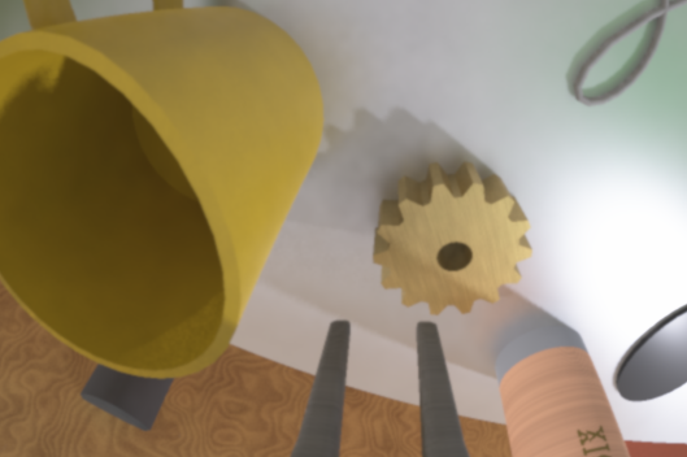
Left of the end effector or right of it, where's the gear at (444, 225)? right
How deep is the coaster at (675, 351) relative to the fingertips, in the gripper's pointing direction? around 3.2 centimetres
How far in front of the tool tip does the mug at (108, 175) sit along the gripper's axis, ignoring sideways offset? around 1.4 centimetres
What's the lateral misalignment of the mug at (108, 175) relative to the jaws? 10.0 centimetres left
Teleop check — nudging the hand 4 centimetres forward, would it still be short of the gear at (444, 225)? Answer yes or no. no
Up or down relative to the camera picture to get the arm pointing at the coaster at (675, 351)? down
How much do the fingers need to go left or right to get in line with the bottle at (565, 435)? 7.6 centimetres right
